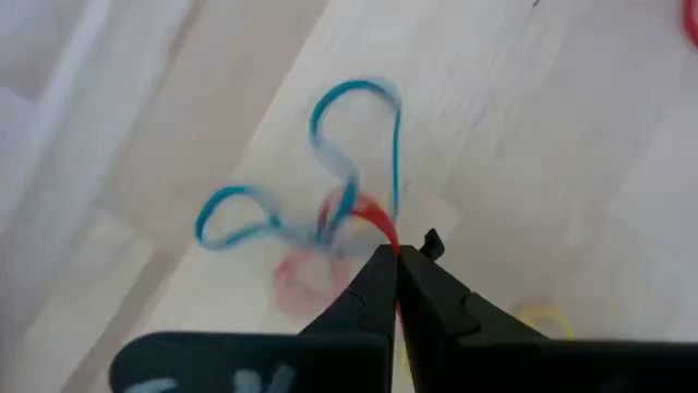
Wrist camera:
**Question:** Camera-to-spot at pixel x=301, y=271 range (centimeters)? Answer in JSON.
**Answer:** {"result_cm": 15}

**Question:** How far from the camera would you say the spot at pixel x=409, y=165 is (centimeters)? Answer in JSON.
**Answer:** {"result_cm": 15}

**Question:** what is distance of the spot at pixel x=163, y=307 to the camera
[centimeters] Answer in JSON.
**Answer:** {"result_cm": 15}

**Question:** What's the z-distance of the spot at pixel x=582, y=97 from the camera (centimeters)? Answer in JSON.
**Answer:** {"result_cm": 14}

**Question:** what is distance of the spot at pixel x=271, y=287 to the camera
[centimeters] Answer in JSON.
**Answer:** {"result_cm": 15}

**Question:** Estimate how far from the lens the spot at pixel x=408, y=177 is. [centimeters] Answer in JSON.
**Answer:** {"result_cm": 15}

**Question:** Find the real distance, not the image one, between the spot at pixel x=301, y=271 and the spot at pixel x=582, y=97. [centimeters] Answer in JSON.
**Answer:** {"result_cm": 13}

